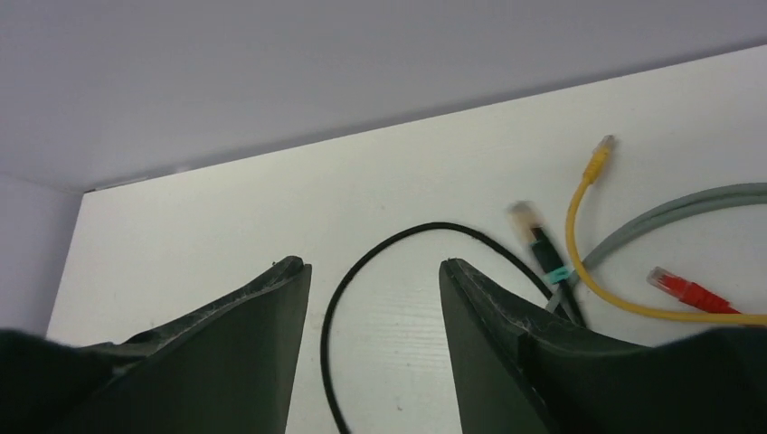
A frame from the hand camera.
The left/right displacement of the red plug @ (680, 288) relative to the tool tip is 7.9 inches right.
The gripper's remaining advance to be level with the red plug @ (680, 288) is 1.8 inches.
